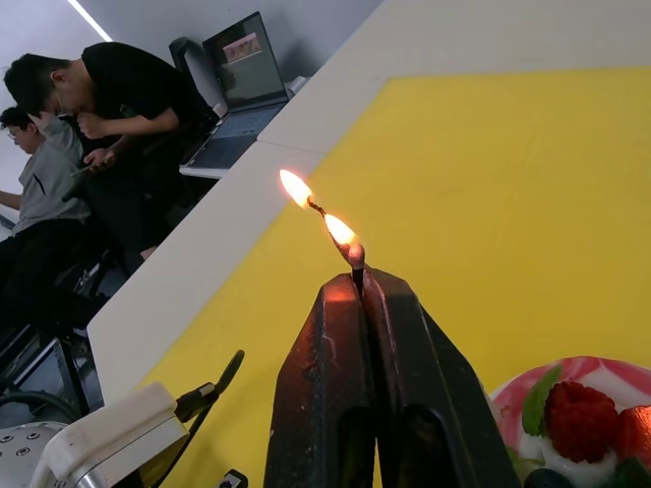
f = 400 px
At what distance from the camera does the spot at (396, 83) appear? 20.2 inches.
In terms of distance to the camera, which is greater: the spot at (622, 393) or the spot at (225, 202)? The spot at (225, 202).
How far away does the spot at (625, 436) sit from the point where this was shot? 4.8 inches.
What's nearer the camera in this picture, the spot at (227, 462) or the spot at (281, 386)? The spot at (281, 386).
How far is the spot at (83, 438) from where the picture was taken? 5.5 inches.
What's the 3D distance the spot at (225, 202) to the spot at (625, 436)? 20.7 inches.
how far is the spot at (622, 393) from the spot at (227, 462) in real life 9.6 inches.
